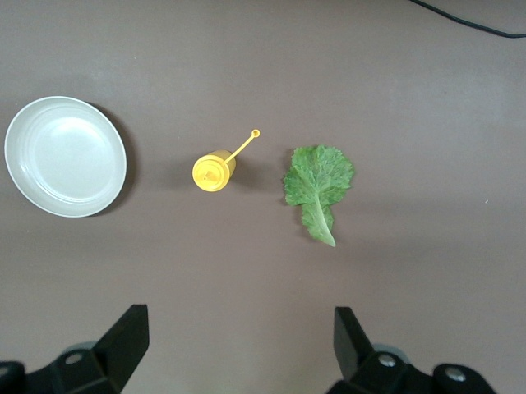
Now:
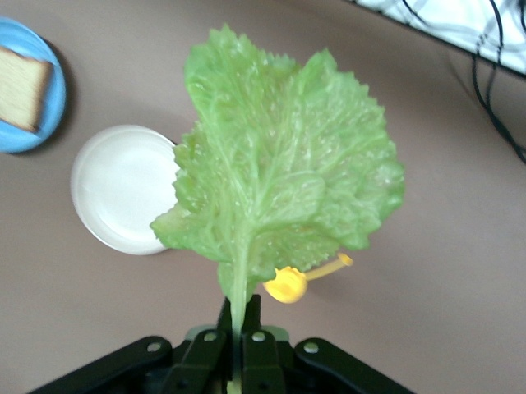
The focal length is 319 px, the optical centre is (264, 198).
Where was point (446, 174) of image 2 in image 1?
[341, 39]
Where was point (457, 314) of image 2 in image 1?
[398, 164]
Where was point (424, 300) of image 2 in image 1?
[365, 162]
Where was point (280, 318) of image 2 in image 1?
[246, 226]
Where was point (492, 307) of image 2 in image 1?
[426, 145]
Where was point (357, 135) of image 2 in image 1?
moved
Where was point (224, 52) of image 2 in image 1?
moved
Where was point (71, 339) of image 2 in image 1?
[77, 316]
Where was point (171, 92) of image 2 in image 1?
[66, 58]
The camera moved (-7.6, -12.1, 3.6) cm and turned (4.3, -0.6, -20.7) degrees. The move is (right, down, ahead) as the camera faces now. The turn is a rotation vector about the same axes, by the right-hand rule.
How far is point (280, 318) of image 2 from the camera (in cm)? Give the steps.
Match in image 1: (246, 226)
Lens distortion: small
Corrected for the turn = (246, 226) rotated by (-4.3, 0.6, 20.7) degrees = (236, 242)
Disparity in y = 242 - 318 = -76 px
Pixels from centre = 242 - 198 = 44 px
Depth = (focal length * move down - pixels from centre * move ahead) / disparity = (319 * (-12.1) - 44 * 3.6) / (-76) = (-3859.9 - 158.4) / (-76) = -4018.3 / (-76) = 52.9 cm
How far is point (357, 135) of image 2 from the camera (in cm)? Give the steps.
Match in image 1: it moved, so can't triangulate
Depth ≈ 13.7 cm
